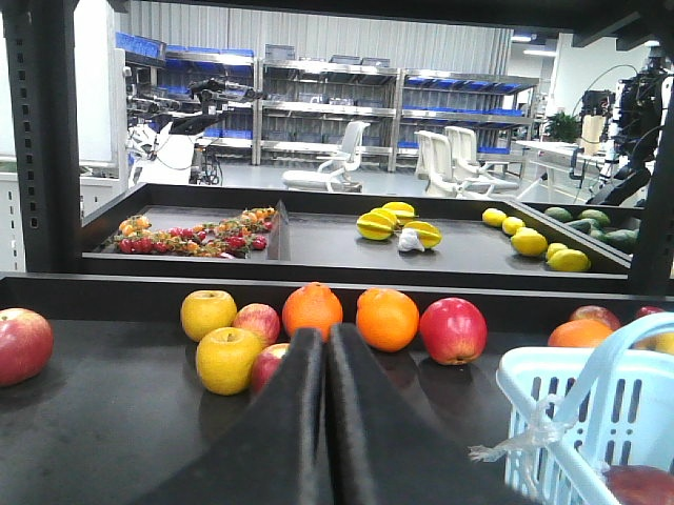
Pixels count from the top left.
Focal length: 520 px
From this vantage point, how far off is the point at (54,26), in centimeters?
75.7
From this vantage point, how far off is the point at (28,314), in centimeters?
62.9
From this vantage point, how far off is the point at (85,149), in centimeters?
137.8
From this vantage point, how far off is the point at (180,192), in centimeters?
152.9
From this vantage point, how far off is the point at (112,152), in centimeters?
138.8
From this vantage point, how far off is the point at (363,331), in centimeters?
75.1
